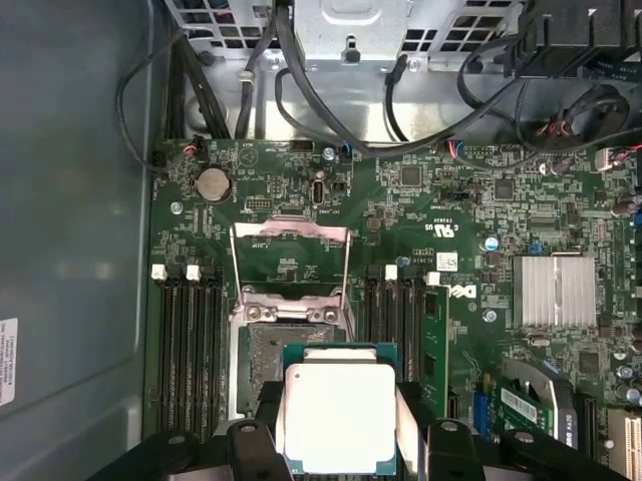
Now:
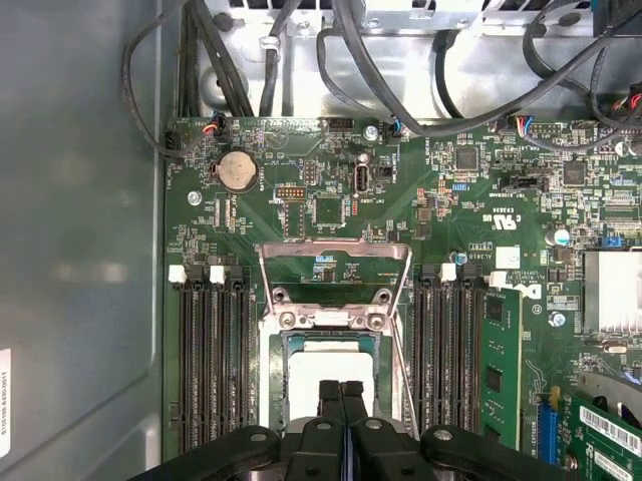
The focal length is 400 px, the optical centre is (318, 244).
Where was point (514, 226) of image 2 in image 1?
[452, 235]
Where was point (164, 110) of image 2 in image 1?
[152, 133]
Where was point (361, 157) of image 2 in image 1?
[318, 174]
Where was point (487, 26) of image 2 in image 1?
[432, 63]
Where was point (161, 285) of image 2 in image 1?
[145, 282]
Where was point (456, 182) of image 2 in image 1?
[402, 196]
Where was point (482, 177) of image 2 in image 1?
[424, 192]
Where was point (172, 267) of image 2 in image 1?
[154, 265]
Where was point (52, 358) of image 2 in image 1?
[50, 331]
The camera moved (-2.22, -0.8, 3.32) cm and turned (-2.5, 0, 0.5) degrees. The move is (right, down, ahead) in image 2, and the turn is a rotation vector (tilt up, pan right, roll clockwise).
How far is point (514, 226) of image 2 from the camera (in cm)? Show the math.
In image 1: (452, 235)
Lens distortion: small
Corrected for the turn = (452, 235) rotated by (2.5, 0, -0.5) degrees = (452, 216)
Shift in x = 452 − 514 = -62 px
Pixels from centre = 452 − 318 = 134 px
Depth = (focal length × move right − pixels from centre × move ahead) ÷ shift = (400 × (-2.22) − 134 × 3.32) ÷ (-62) = (-888 − 444.88) ÷ (-62) = -1332.88 ÷ (-62) = 21.5 cm
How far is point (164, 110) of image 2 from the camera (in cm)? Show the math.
In image 1: (152, 133)
Lens distortion: small
Corrected for the turn = (152, 133) rotated by (2.5, 0, -0.5) degrees = (149, 115)
Shift in x = 149 − 164 = -15 px
Pixels from centre = 149 − 318 = -169 px
Depth = (focal length × move right − pixels from centre × move ahead) ÷ shift = (400 × (-2.22) − (-169) × 3.32) ÷ (-15) = (-888 − (-561.08)) ÷ (-15) = -326.92 ÷ (-15) = 21.8 cm
